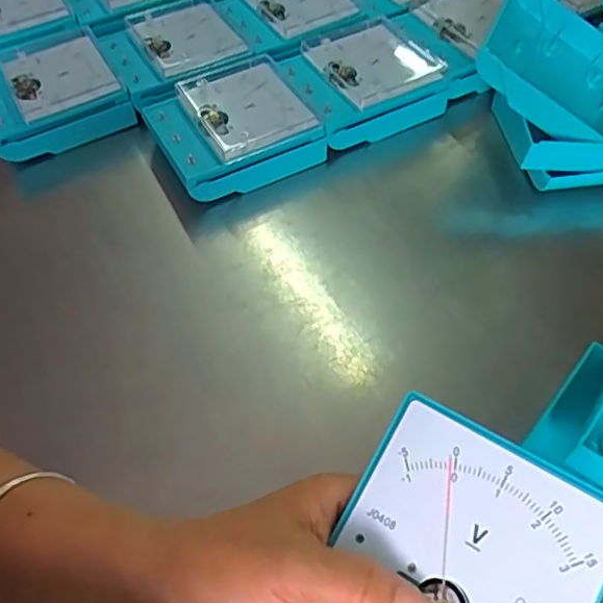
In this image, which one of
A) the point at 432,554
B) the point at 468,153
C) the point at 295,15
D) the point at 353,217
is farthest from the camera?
the point at 295,15

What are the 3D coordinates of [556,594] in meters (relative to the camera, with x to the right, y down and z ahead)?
(0.096, 0.111, 0.221)

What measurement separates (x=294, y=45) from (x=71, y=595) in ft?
1.420

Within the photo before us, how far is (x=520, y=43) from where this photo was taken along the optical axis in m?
0.424

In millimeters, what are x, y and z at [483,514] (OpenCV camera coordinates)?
(72, 85, 231)

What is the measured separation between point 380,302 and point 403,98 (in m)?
0.181

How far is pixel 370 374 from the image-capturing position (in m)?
0.350

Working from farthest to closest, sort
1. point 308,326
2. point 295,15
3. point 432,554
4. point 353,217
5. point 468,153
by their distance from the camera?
1. point 295,15
2. point 468,153
3. point 353,217
4. point 308,326
5. point 432,554

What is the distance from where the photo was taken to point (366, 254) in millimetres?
399

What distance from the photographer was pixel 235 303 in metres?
0.381

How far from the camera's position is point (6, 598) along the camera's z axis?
25.3cm

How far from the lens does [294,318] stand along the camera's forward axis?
0.372 m

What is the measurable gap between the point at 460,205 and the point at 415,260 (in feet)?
0.263

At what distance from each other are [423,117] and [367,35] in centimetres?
9.4

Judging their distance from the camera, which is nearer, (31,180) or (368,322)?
(368,322)

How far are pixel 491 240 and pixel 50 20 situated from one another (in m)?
0.427

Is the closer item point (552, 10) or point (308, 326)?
point (308, 326)

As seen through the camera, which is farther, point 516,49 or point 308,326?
point 516,49

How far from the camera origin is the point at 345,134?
451mm

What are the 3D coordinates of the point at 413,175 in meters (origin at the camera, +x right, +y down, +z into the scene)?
(0.090, -0.101, 0.462)

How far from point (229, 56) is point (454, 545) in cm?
40.9

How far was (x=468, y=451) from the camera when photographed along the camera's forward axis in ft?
0.781

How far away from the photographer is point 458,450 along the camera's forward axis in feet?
0.782
